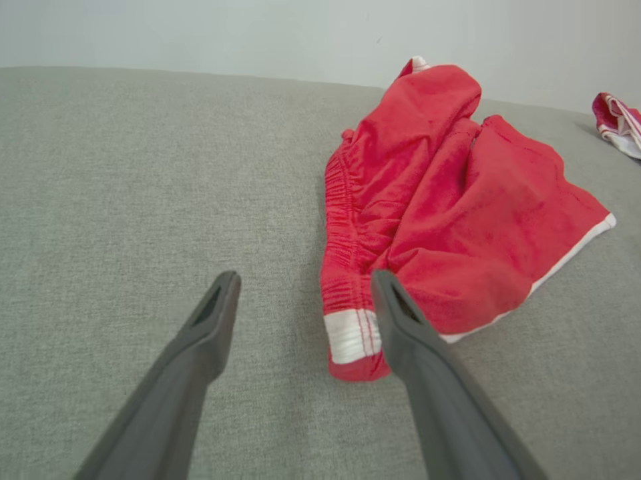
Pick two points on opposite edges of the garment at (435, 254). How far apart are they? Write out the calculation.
Actual span ≈ 13.5 cm
Edge pixels: (339, 147), (495, 320)
Span in the image = √((495 − 339)² + (320 − 147)²) = 233 px
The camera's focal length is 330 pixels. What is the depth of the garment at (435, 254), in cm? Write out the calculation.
Distance = focal length × actual span / span in the image = 330 × 13.5 / 233 = 19.1 cm
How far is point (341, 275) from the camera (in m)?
0.14
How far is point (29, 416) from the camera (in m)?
0.13
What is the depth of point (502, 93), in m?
0.76
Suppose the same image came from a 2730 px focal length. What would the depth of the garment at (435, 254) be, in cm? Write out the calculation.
Distance = focal length × actual span / span in the image = 2730 × 13.5 / 233 = 158.2 cm
